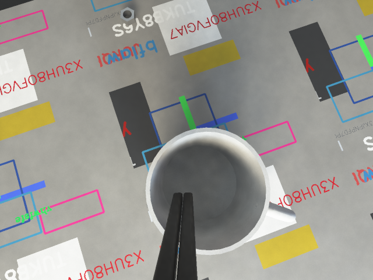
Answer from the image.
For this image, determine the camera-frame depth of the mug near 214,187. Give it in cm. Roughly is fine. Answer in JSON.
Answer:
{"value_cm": 25}
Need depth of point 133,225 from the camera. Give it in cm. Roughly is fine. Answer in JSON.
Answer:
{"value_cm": 25}
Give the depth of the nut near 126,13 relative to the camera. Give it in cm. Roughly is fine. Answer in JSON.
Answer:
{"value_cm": 28}
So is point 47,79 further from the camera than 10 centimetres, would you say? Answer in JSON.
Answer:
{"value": true}
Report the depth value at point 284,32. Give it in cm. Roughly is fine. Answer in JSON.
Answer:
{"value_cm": 28}
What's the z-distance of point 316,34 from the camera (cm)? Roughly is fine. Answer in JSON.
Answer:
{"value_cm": 28}
